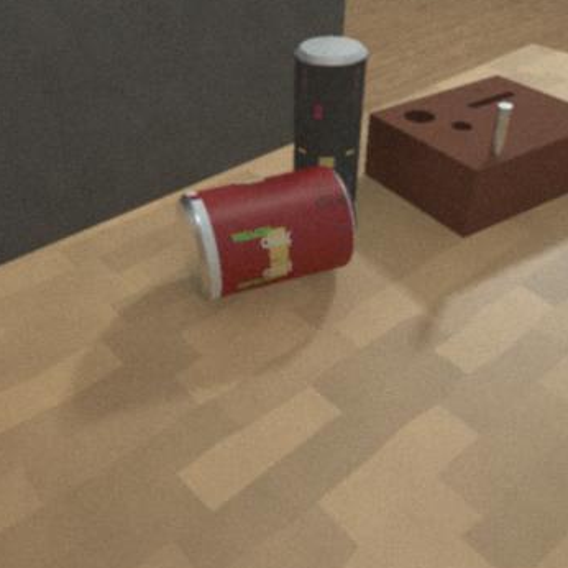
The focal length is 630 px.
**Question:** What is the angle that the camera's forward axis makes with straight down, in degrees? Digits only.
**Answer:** 50

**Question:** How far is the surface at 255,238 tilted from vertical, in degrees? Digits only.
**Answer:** 32

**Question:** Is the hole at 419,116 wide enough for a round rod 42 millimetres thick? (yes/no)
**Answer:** No

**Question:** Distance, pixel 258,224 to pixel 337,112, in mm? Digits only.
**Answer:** 119

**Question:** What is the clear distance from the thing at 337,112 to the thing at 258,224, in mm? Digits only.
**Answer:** 20

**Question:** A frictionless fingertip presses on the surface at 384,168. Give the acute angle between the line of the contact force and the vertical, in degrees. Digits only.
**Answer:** 90

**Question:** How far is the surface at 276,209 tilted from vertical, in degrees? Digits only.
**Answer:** 56

